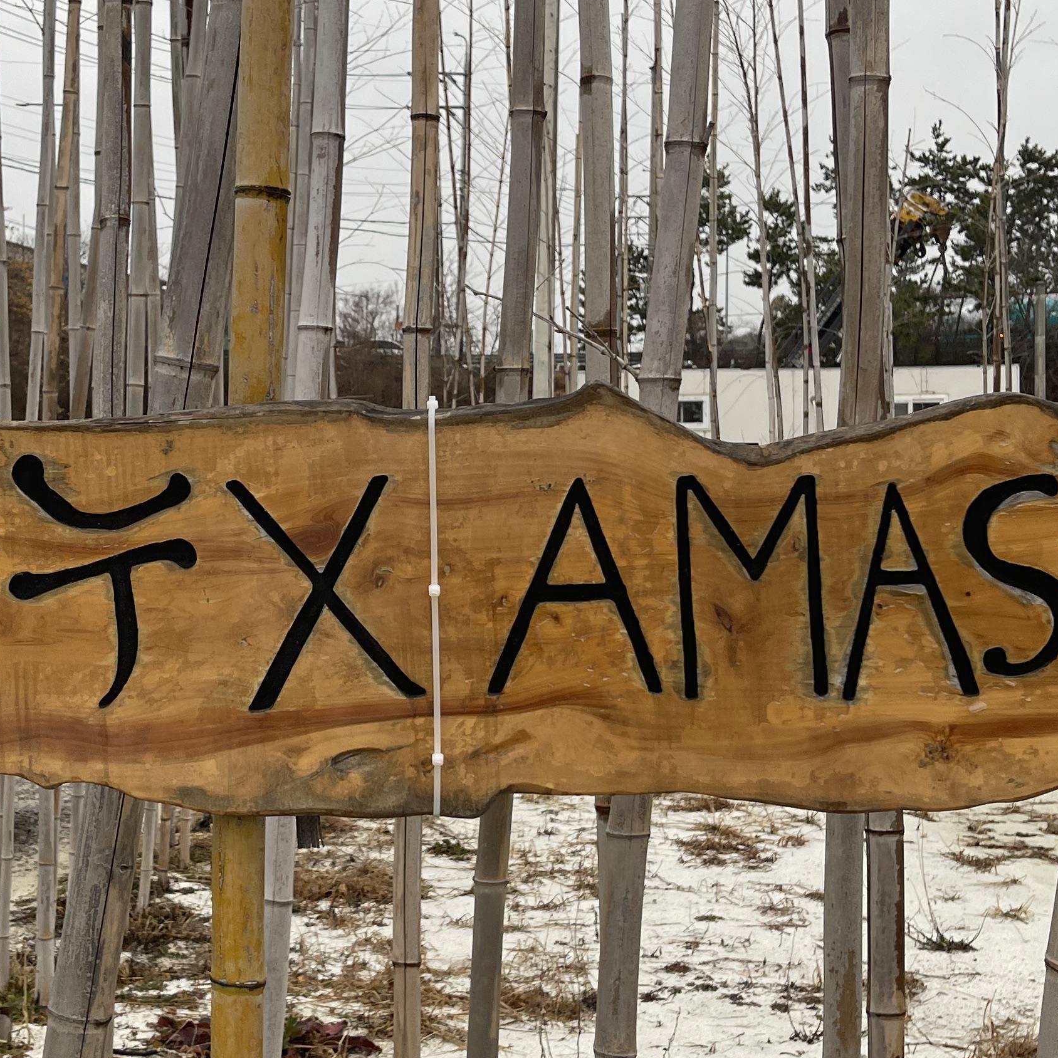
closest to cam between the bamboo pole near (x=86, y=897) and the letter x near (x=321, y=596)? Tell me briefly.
The letter x is nearer.

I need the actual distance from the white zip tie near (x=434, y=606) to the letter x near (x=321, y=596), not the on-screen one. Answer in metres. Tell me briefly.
Just about 0.08 m.

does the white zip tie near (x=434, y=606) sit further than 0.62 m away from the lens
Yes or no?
Yes.

